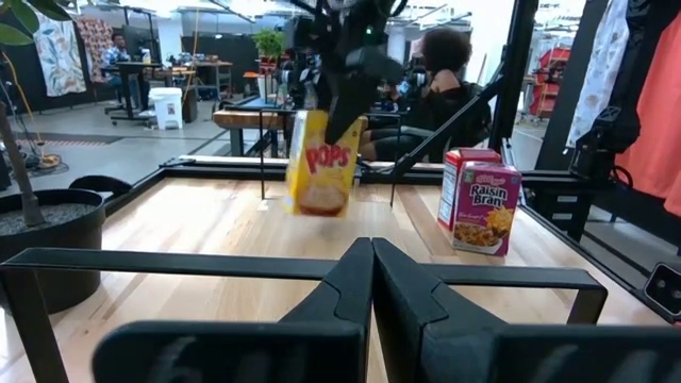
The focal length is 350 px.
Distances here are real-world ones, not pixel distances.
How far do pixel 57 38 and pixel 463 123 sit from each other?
247.23 inches

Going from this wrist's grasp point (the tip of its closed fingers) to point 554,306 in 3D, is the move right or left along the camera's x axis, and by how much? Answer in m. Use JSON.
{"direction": "right", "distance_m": 0.232}

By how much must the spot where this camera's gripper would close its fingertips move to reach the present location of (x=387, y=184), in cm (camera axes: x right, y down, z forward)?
(9.2, -4.2, 67.7)

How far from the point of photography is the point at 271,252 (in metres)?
0.48

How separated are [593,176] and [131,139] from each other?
552.5 cm

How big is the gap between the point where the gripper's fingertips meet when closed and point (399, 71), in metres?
0.29

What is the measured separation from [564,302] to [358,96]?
33.5 cm

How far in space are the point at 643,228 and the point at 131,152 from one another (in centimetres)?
561.5

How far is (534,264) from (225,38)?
18.788 feet

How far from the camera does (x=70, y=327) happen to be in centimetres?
33.2

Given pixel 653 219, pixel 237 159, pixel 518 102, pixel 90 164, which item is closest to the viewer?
pixel 518 102

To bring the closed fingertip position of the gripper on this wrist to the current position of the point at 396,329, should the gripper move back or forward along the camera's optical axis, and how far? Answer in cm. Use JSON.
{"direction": "back", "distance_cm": 3.4}

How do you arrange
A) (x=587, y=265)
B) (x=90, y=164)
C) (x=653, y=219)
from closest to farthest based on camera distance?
(x=587, y=265) → (x=653, y=219) → (x=90, y=164)

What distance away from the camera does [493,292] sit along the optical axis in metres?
0.41

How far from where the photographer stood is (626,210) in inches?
130.19

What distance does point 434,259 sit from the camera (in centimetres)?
48.2

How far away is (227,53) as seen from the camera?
5292 millimetres

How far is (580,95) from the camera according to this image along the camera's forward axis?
3.34 meters

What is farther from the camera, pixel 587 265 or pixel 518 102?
pixel 518 102

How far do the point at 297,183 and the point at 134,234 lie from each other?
26.5 cm

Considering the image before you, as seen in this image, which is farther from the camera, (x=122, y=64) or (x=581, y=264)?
(x=122, y=64)

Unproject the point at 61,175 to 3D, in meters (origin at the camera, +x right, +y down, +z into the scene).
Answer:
(-2.859, -0.201, 3.460)

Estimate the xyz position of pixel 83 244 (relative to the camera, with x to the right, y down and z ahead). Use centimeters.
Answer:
(-26.2, 5.0, 34.4)

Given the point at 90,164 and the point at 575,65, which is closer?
the point at 575,65

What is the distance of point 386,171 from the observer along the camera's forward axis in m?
0.80

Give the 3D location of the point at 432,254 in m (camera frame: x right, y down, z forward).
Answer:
(0.128, 0.086, 0.492)

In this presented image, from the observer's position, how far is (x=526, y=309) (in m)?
0.38
